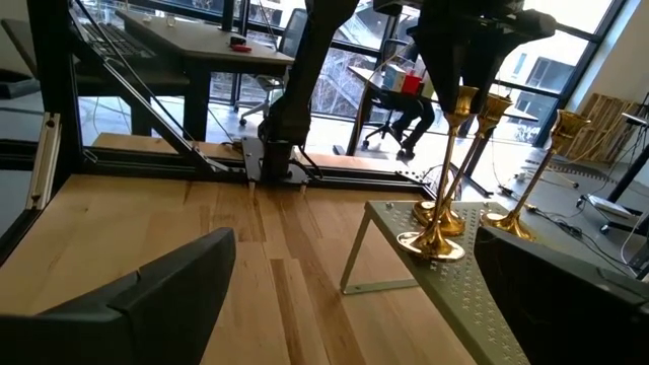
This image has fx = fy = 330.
Input: Suppose the picture is shown in a mirror. Does the candle stick holder at (451, 222) then appear on the left?
Output: yes
Input: Where should a highlight box go to cover the candle stick holder at (451, 222), left or right?
Output: right
